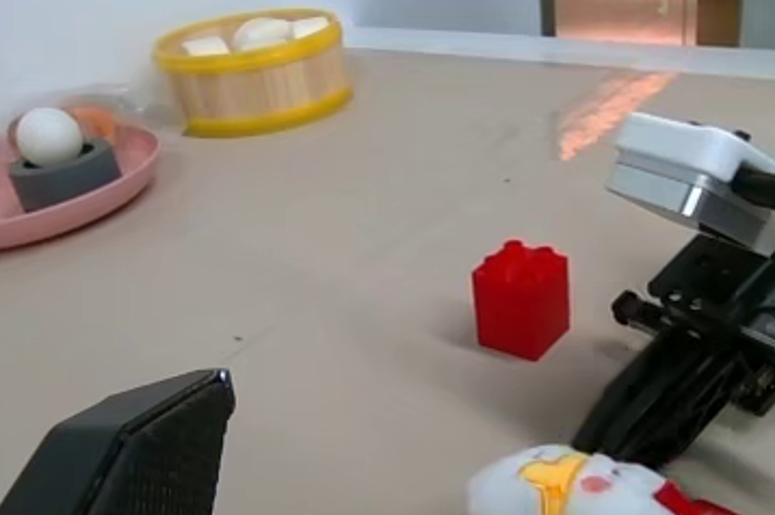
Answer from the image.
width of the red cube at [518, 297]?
1.7 in
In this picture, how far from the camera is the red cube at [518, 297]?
14.0 in
